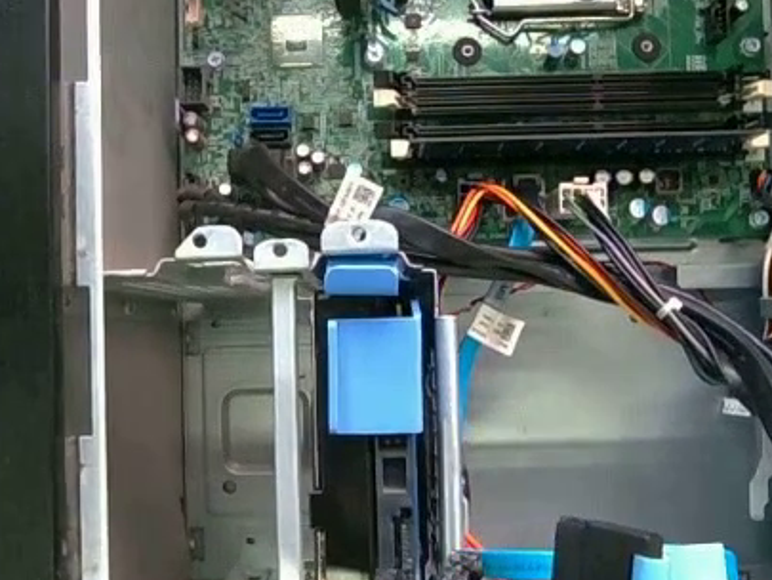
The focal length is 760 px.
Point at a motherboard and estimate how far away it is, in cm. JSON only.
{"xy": [437, 18], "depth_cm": 31.3}
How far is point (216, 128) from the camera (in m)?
0.312
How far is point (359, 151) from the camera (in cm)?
31.1
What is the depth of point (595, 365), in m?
0.326
